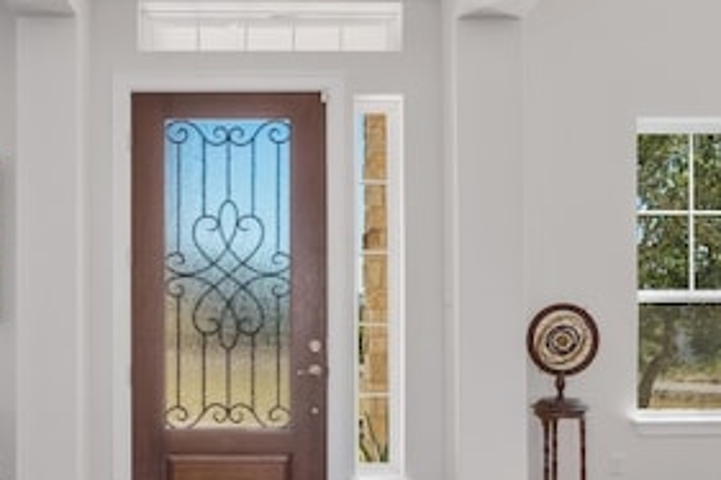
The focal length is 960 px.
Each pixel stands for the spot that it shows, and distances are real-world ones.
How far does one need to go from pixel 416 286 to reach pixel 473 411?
0.76 m

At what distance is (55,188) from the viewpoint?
460 cm

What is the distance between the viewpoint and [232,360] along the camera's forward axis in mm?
5005

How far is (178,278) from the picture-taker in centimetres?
501

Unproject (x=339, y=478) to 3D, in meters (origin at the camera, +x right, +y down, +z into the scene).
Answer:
(-0.11, 1.25, 4.96)

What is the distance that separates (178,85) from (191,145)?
0.31 meters

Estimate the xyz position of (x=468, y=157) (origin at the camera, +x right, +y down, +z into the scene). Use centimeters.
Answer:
(51, -39, 482)

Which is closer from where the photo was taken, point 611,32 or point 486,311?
point 486,311

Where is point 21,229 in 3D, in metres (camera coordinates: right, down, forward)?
(-1.65, -0.05, 4.56)

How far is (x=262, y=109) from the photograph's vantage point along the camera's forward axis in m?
5.11

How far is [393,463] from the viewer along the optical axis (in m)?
5.20

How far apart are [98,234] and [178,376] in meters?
0.85

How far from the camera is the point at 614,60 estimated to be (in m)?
5.61

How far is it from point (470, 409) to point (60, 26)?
2737mm

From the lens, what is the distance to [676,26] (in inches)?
223

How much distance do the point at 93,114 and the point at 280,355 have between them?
1.60 metres

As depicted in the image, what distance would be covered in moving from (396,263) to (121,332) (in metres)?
1.52

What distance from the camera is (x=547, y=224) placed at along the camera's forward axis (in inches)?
216

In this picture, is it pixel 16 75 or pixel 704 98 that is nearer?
pixel 16 75

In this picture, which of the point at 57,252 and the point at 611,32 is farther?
the point at 611,32

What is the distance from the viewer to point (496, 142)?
190 inches
